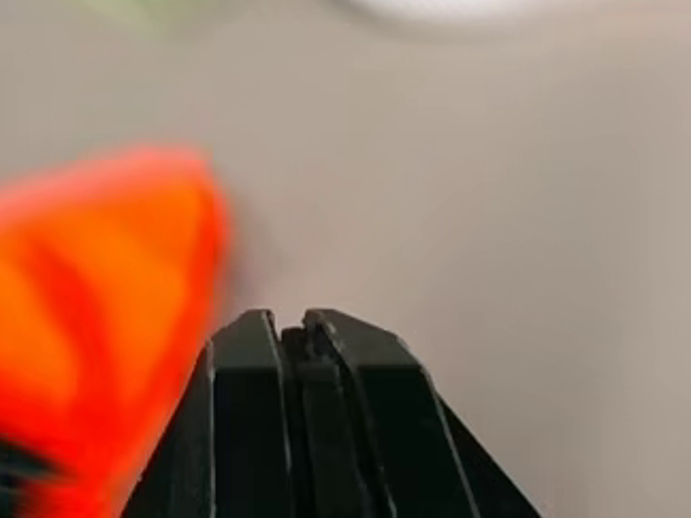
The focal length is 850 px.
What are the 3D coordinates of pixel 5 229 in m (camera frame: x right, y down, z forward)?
(-0.146, -0.013, 0.344)

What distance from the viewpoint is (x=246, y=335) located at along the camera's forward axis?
3.24 inches

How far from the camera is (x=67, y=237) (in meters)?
0.34

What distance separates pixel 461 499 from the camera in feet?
0.22

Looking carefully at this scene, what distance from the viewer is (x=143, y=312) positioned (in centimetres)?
31.1

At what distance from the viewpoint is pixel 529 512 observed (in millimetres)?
67

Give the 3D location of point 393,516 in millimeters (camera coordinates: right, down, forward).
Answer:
(3, 19, 63)

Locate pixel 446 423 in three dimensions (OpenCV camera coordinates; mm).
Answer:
(8, 14, 71)

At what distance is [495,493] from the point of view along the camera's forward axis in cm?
6.8

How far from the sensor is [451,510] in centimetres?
6.5

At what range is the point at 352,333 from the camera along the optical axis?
0.09 meters

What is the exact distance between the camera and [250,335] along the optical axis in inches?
3.24
